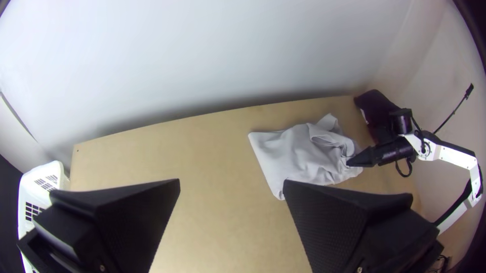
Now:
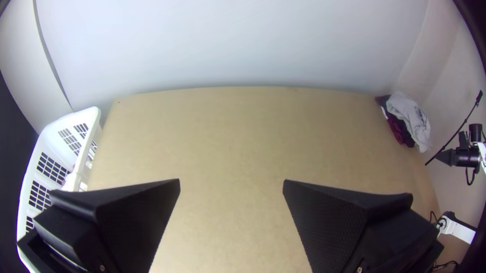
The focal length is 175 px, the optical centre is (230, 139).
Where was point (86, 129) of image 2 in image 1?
[56, 178]
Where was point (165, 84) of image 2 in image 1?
[121, 115]
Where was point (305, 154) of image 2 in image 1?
[267, 195]
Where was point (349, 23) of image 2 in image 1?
[323, 19]
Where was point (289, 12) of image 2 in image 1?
[247, 16]
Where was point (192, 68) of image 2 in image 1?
[143, 97]
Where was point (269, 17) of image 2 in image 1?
[221, 27]
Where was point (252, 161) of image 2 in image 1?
[210, 212]
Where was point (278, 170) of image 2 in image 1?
[238, 219]
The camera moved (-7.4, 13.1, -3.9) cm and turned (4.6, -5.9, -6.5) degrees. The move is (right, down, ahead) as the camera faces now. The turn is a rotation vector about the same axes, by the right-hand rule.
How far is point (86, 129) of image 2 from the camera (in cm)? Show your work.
In image 1: (56, 178)
Lens distortion: too large to triangulate
Depth: about 43.9 cm
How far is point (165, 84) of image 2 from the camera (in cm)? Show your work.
In image 1: (121, 115)
Lens distortion: too large to triangulate
Depth: about 60.9 cm
